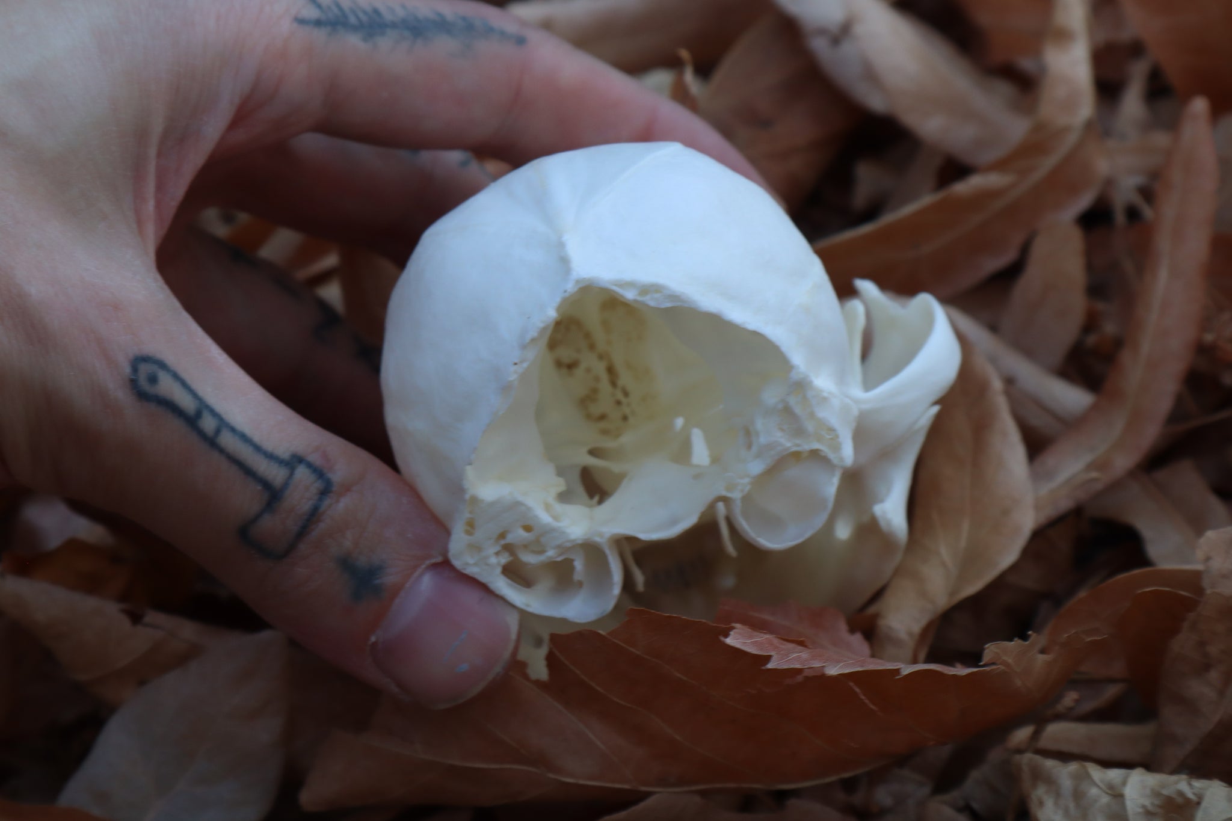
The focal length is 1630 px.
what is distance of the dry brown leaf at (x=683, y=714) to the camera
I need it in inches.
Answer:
8.4 inches
